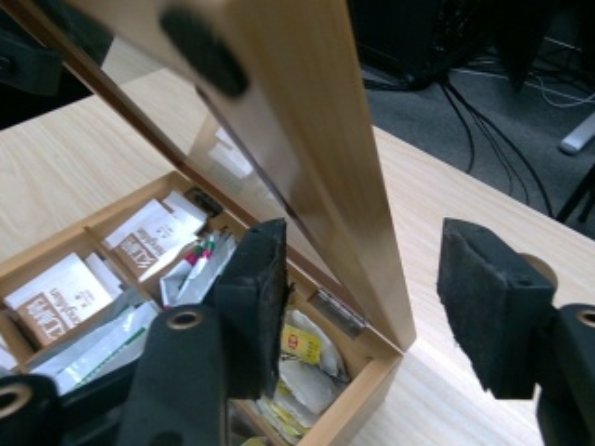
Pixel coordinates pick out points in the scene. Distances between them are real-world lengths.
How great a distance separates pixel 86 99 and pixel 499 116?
155.9 centimetres

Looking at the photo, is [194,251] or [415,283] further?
[415,283]

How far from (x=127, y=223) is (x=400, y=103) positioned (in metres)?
1.55

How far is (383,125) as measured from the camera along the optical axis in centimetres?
156.2

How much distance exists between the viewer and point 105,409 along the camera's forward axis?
6.4 centimetres

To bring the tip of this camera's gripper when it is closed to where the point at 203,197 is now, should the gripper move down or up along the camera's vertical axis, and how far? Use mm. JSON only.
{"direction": "up", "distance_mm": 26}

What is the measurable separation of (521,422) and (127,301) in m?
0.28

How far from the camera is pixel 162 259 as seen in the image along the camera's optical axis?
0.930 ft

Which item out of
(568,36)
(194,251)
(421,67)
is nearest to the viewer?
(194,251)

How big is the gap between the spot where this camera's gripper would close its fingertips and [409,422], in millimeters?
217

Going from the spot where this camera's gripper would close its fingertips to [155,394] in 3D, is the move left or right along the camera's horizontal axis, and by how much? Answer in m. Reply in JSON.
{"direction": "left", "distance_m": 0.036}

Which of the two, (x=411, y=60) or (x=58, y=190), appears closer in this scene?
(x=58, y=190)

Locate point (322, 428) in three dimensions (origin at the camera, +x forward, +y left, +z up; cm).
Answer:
(20.3, -1.3, -10.4)

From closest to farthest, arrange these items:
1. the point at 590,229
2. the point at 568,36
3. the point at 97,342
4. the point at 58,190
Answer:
the point at 97,342 → the point at 58,190 → the point at 590,229 → the point at 568,36

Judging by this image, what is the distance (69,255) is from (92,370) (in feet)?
0.35

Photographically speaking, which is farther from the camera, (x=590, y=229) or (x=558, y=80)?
(x=558, y=80)

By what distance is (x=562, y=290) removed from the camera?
1.115 feet

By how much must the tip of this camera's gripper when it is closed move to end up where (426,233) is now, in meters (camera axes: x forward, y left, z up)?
(0.275, -0.109, -0.004)

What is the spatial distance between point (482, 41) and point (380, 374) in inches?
79.97

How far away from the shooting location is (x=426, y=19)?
1489mm

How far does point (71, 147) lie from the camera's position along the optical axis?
1.571ft

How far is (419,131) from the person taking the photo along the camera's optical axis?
1.54m

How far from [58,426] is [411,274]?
326 mm

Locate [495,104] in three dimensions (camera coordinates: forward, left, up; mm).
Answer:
(1661, -847, 505)

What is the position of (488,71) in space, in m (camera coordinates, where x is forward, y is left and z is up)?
(1.821, -0.893, 0.710)

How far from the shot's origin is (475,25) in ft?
5.83

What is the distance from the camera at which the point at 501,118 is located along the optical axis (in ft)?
5.25
